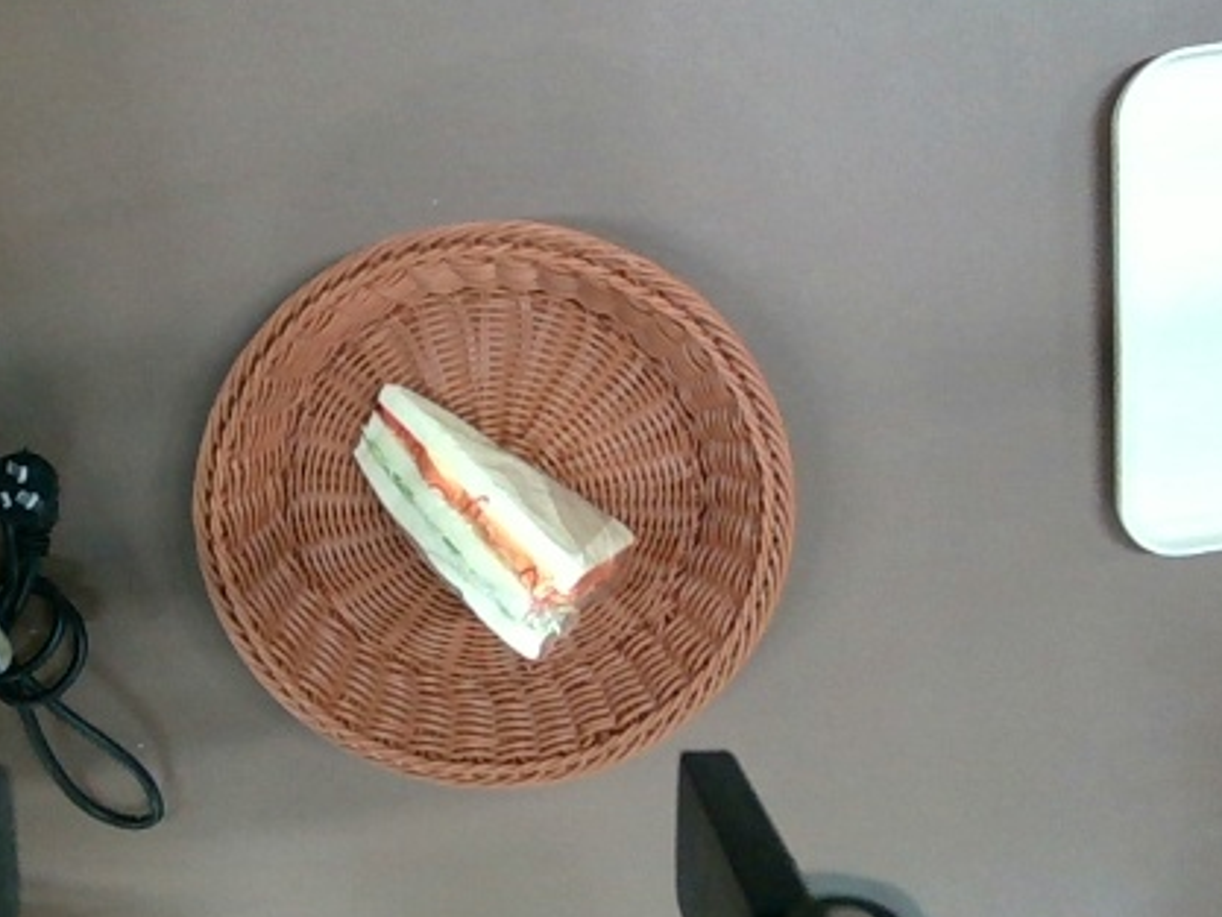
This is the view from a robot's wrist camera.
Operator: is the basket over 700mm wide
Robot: Nope
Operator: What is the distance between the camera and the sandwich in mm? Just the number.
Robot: 507
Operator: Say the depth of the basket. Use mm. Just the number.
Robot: 602
